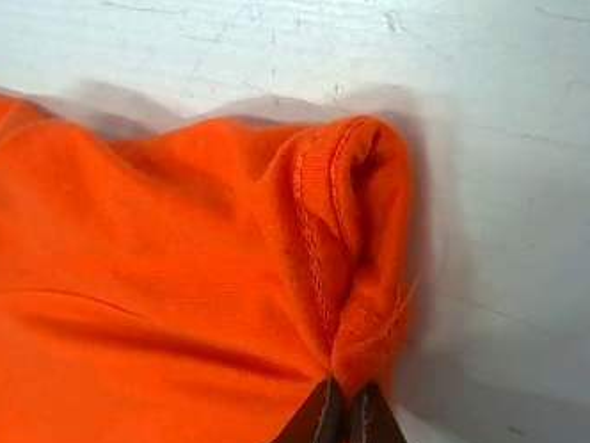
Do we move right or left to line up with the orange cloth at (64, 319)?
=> Hmm, left.
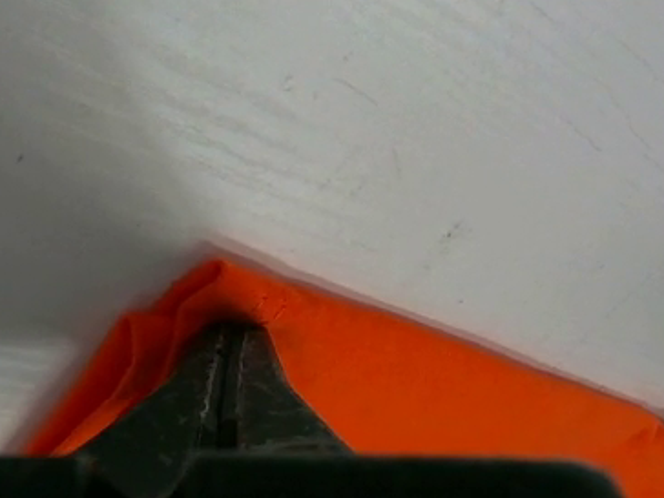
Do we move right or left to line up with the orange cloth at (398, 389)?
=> Hmm, right.
